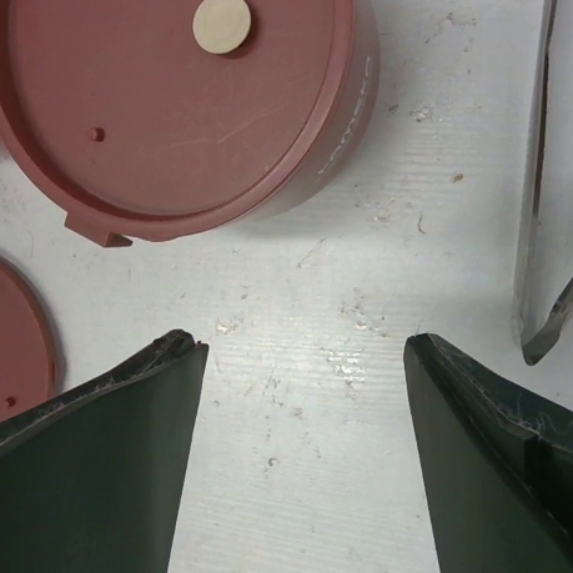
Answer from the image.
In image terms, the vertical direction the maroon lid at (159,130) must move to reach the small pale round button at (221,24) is up.
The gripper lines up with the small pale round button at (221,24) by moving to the left.
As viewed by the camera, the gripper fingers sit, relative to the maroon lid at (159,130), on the right.
